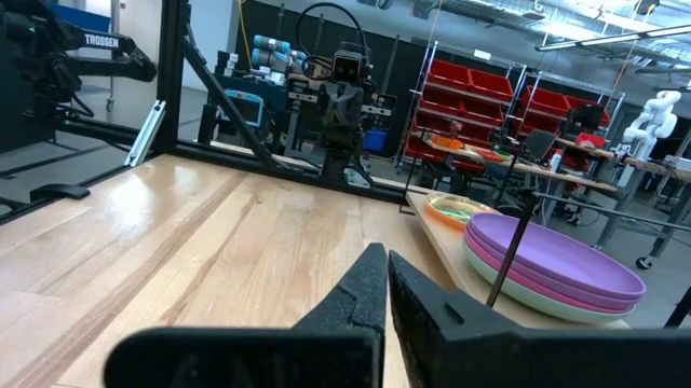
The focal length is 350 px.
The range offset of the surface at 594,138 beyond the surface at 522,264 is 3.1 m.
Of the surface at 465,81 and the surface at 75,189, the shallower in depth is the surface at 75,189.
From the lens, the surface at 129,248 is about 0.4 m away.
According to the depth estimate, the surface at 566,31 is 4.4 m from the camera.
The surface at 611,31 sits 4.2 m from the camera.
